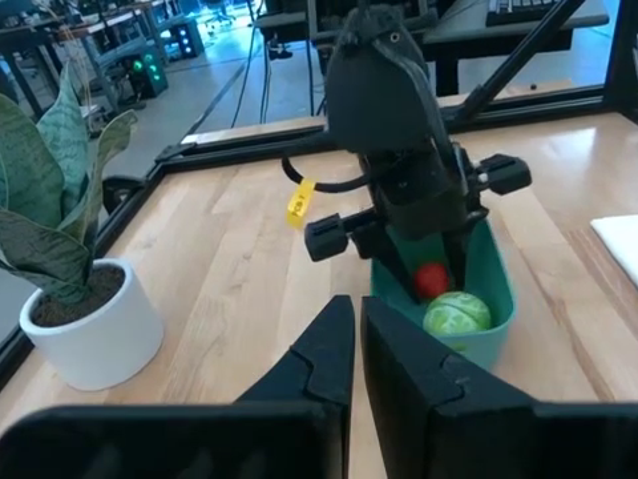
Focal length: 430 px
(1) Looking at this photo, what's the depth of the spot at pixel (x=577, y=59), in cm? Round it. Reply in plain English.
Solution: Seen from the camera, the spot at pixel (x=577, y=59) lies at a depth of 82 cm.
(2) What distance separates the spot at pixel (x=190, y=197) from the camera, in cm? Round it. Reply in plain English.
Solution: Looking through the camera, the spot at pixel (x=190, y=197) is about 65 cm away.
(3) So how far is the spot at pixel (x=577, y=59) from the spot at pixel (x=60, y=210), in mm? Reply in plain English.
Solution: The estimated distance from the spot at pixel (x=60, y=210) to the spot at pixel (x=577, y=59) is 904 mm.
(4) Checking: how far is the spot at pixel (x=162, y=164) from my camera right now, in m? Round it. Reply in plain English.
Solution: In camera coordinates, the spot at pixel (x=162, y=164) has a depth of 0.73 m.
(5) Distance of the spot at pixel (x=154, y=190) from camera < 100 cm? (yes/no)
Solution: yes
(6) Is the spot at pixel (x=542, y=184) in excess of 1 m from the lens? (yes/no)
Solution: no
